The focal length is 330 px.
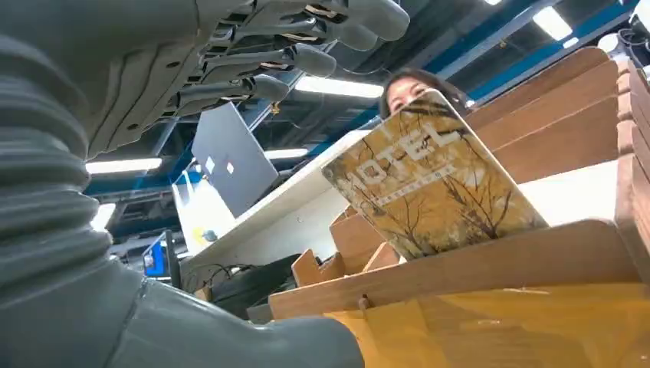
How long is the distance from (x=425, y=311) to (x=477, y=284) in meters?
0.025

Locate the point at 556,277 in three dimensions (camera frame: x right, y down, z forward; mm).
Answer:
(62, 24, 91)

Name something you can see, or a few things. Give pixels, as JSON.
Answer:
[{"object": "card", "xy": [429, 185]}]

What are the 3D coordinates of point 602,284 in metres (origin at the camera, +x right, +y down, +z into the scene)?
(0.068, 0.024, 0.083)

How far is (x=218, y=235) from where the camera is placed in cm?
94.8

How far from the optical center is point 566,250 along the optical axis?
0.088m

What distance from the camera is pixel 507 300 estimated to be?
0.330 ft

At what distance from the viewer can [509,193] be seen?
3.67 inches

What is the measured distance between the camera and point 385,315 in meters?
0.139

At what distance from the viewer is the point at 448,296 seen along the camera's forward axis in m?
0.117

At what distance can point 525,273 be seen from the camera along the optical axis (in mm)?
97

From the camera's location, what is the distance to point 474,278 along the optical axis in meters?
0.110

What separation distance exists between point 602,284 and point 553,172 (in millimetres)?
90
